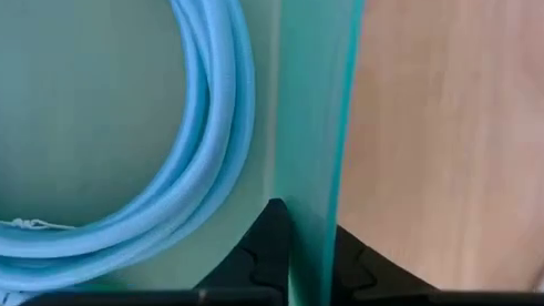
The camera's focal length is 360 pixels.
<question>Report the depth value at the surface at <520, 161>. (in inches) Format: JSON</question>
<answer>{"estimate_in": 5.3}</answer>
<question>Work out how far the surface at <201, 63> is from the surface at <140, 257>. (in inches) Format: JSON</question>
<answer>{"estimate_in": 2.5}</answer>
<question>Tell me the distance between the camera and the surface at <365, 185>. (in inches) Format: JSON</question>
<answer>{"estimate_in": 5.1}</answer>
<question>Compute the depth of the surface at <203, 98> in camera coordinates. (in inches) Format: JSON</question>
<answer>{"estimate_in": 4.3}</answer>
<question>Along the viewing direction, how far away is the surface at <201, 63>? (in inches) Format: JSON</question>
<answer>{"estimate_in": 4.2}</answer>
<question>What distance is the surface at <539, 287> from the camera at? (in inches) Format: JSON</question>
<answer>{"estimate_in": 5.8}</answer>
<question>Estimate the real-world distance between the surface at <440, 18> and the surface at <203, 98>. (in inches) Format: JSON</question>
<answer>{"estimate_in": 3.3}</answer>
